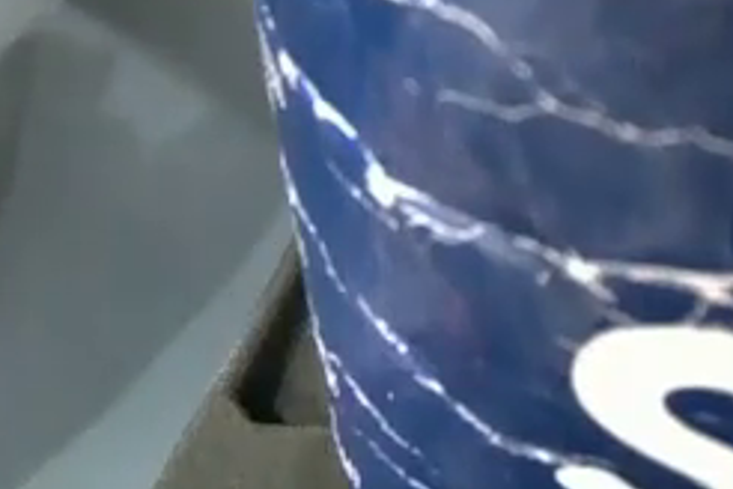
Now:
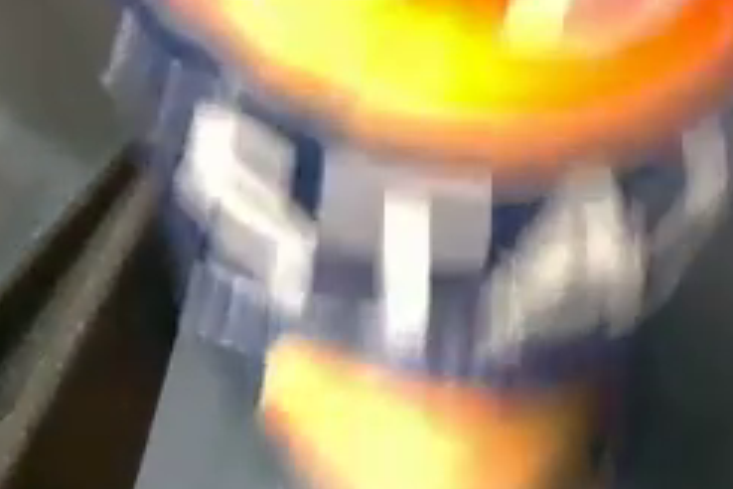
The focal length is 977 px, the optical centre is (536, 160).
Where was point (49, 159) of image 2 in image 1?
[103, 26]
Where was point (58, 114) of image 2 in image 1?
out of view
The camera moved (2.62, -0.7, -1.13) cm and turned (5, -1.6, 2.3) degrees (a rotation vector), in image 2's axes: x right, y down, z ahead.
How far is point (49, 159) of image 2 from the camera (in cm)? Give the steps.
In image 1: (103, 26)
Lens distortion: small
Without the rotation = (103, 26) rotated by (-5, 1.6, -2.3) degrees = (135, 130)
Parallax in x = 135 − 49 = 86 px
Pixels from centre = 135 − 536 = -401 px
Depth = (focal length × move right − pixels from centre × move ahead) / parallax = (977 × 2.62 − (-401) × (-1.13)) / 86 = (2559.74 − 453.13) / 86 = 2106.61 / 86 = 24.5 cm
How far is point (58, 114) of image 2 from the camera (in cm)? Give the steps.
In image 1: out of view, so can't triangulate
Estimated depth ≈ 24.9 cm
